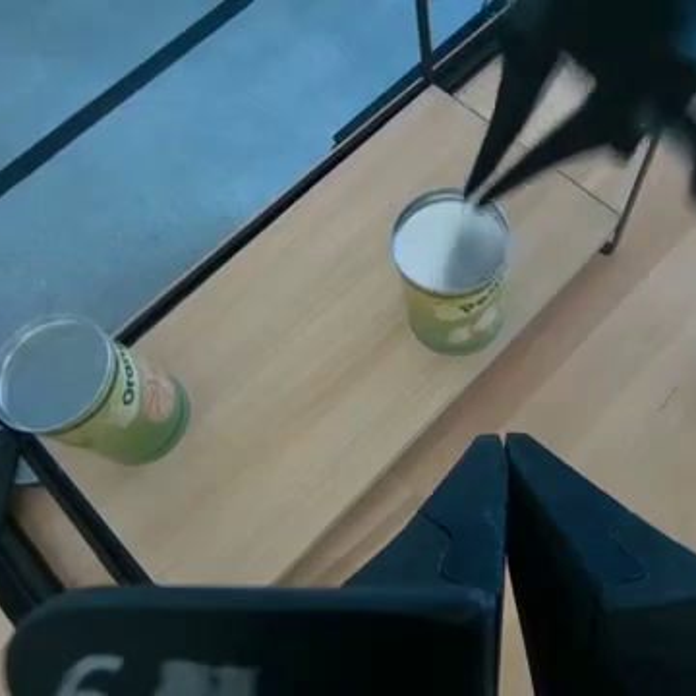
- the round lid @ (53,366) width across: 7.1 centimetres
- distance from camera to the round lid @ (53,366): 34.6 centimetres
